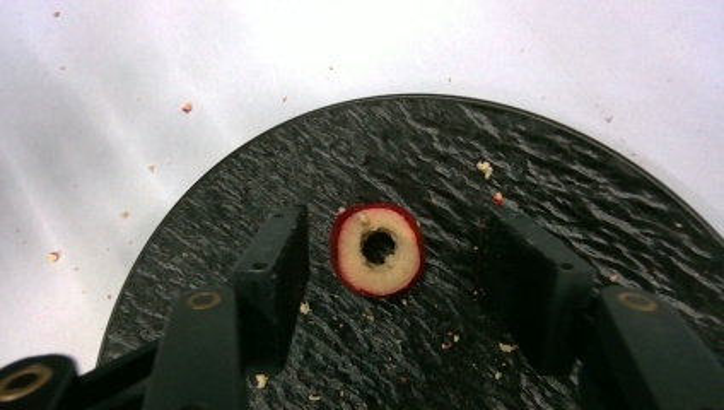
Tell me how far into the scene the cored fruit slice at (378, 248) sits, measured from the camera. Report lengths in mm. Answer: I'd say 114 mm.
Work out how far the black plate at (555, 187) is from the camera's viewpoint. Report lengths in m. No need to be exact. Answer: 0.11 m or so.
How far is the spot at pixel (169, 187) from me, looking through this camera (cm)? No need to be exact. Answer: 16 cm, roughly.
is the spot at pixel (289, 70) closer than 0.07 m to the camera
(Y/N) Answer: N
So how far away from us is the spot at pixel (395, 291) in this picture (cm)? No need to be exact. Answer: Around 11 cm.
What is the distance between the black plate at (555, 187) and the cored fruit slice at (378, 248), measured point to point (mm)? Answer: About 57 mm, straight-line.
